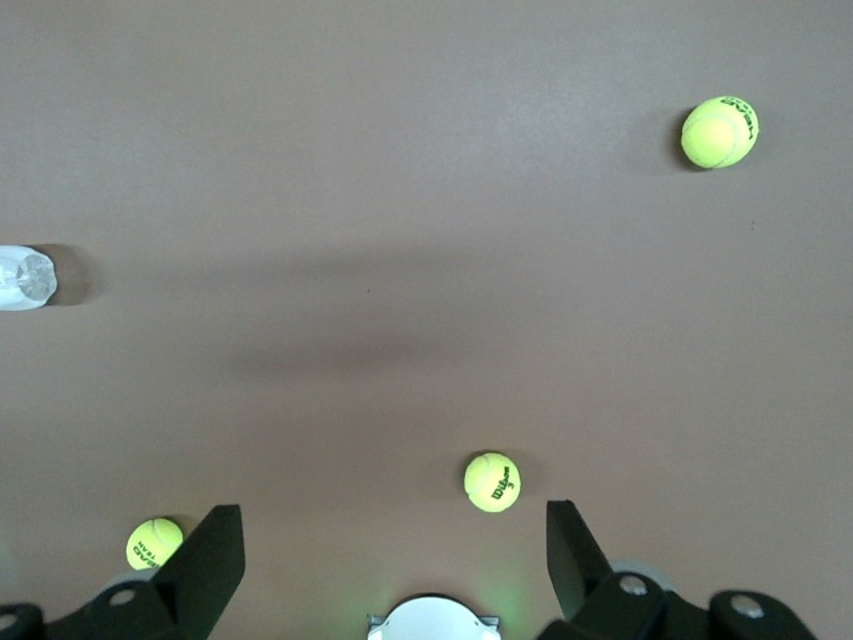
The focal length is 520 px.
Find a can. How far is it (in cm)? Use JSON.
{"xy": [24, 278], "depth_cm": 57.5}
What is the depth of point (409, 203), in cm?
57.9
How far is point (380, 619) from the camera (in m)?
0.738
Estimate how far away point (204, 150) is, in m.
0.577
